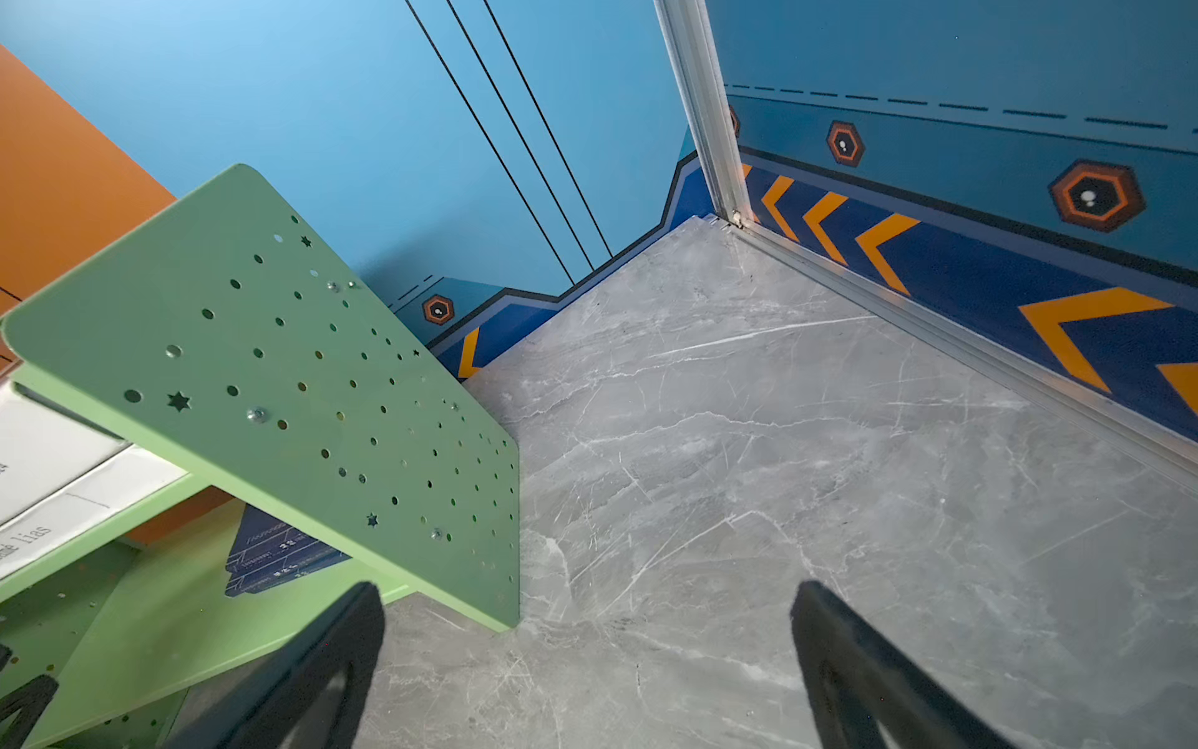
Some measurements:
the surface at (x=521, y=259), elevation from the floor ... 9.5 cm
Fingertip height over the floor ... 25.7 cm
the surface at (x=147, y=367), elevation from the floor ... 31.8 cm
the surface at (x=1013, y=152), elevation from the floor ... 12.2 cm
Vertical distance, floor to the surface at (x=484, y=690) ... 0.0 cm
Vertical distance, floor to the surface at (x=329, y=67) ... 38.2 cm
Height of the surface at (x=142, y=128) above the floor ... 43.0 cm
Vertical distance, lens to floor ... 34.8 cm
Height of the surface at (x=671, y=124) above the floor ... 12.7 cm
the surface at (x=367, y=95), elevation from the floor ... 34.5 cm
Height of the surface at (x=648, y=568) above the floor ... 0.0 cm
